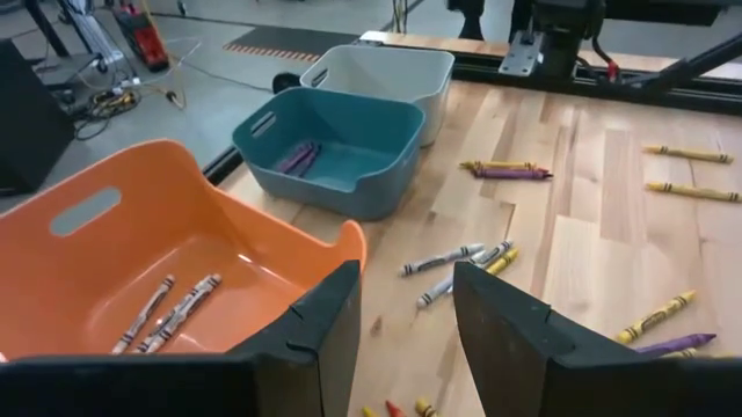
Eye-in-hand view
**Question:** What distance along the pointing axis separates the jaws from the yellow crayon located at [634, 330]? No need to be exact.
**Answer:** 6 inches

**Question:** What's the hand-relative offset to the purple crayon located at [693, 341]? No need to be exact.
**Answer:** right 10 inches; down 6 inches; forward 6 inches

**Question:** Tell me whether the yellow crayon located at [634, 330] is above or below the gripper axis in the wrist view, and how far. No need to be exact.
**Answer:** down 5 inches

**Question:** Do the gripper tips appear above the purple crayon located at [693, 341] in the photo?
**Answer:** yes

